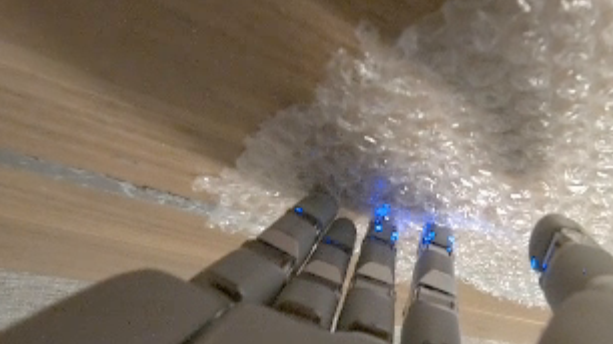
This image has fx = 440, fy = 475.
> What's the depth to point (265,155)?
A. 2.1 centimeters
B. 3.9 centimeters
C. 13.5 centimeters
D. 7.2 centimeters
C.
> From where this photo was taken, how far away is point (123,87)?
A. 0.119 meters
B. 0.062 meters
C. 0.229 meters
A.
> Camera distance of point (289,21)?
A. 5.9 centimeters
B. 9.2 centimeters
B.
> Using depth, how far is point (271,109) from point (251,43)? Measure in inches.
0.8 inches
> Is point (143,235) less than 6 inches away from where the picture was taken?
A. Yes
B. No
B.
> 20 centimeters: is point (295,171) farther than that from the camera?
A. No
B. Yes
A.
